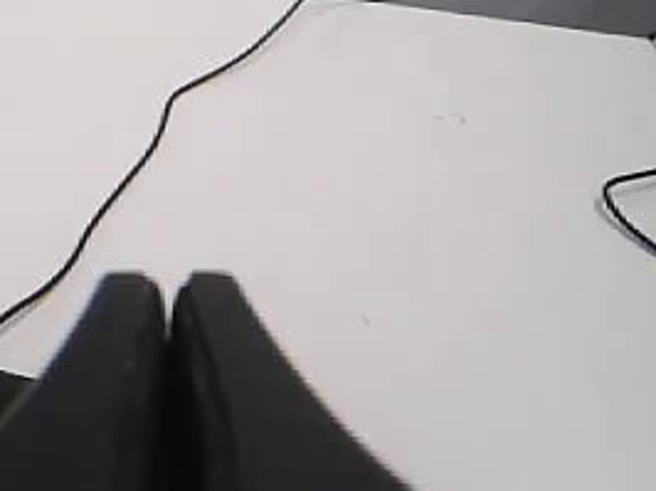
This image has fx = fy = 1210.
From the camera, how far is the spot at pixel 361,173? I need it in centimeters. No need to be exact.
Approx. 54 centimeters.
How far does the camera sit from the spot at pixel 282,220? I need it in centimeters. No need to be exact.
Approx. 50 centimeters.
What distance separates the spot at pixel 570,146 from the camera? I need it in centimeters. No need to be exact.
Approx. 58 centimeters.
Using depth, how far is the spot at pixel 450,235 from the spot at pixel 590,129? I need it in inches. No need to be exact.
Approx. 5 inches.
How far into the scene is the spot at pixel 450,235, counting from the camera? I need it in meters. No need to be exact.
Approx. 0.50 meters.
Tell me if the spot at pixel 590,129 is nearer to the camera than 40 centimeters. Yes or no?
No.
